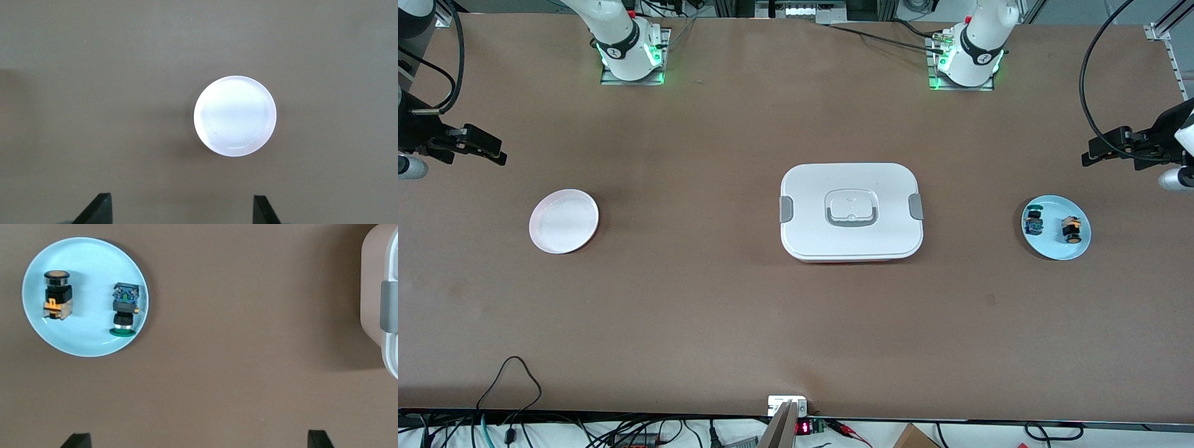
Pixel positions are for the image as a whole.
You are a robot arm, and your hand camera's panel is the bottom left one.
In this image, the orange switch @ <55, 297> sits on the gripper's left.
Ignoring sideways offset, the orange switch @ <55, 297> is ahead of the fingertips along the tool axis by 0.360 meters.
